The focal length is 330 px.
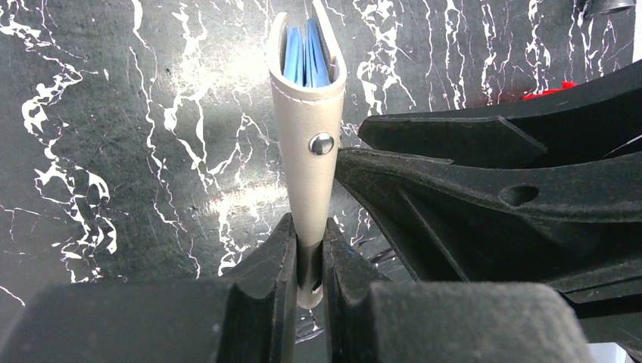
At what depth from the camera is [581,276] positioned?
3.35 inches

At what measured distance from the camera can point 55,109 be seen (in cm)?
27.8

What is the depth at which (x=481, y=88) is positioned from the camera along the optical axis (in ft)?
1.466

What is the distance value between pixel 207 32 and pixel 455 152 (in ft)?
0.891

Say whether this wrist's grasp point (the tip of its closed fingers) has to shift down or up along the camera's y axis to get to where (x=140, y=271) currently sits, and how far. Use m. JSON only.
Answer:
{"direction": "down", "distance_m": 0.069}

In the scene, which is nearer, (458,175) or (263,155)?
(458,175)

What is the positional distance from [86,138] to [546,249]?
340 mm

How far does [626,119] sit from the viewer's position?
10.0 centimetres

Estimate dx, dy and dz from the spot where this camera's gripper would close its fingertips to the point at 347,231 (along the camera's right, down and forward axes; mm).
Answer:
(43, 40, 256)

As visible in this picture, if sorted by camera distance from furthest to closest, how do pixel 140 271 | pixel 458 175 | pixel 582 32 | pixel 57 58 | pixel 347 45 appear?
pixel 582 32, pixel 347 45, pixel 140 271, pixel 57 58, pixel 458 175

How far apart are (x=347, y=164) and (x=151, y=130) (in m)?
0.242

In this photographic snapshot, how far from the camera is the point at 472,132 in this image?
0.129m

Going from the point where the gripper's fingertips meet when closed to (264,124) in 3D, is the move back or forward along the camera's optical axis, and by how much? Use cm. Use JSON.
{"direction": "forward", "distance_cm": 19.6}

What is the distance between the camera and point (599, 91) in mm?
105

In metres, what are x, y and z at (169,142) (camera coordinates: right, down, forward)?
(-0.140, -0.041, 0.315)

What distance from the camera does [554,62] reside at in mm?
491

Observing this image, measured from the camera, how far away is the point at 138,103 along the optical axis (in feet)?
0.984

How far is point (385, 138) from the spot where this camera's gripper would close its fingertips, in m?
0.055

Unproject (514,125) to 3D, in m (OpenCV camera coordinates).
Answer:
(0.074, -0.022, 0.120)

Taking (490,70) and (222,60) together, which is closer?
(222,60)

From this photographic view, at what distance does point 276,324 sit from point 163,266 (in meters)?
0.306

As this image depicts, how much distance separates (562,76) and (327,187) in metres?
0.581

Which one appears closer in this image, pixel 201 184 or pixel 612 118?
pixel 612 118

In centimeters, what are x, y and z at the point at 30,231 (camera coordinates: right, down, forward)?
(-25.1, 4.2, 28.5)

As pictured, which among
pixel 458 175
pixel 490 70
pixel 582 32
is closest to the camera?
pixel 458 175

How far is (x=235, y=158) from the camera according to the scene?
0.340 m

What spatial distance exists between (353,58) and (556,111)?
0.288m
